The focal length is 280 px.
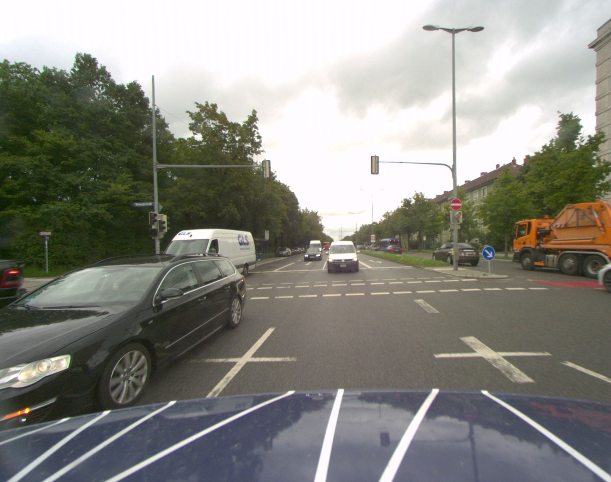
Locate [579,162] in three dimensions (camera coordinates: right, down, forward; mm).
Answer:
(17751, -5105, 16032)

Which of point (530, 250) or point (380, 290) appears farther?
point (530, 250)

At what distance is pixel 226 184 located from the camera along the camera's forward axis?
2438 centimetres

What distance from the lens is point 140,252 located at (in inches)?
1017

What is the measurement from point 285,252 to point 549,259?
36720 millimetres

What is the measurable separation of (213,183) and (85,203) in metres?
8.15

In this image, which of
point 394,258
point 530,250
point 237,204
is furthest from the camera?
point 237,204

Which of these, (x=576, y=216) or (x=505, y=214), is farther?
(x=505, y=214)

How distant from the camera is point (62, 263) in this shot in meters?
18.8

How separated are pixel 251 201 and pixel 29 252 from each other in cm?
1506

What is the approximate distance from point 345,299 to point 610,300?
23.6ft

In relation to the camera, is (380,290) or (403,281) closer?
(380,290)

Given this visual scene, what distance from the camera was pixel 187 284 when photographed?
4.46 meters

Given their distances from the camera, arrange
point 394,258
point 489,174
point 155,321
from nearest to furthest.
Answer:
1. point 155,321
2. point 394,258
3. point 489,174

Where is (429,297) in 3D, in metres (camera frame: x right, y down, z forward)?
(3.69, 1.68, 7.79)

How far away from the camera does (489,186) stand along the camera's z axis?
47.6 metres

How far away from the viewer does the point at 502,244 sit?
34.7 meters

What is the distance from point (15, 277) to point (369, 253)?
38236 mm

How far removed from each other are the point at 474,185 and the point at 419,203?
46.2 ft

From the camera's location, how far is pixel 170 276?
413 cm

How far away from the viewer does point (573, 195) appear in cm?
1686

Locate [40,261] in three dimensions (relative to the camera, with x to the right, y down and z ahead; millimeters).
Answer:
(-14978, 1236, 18323)

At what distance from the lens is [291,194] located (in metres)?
52.8
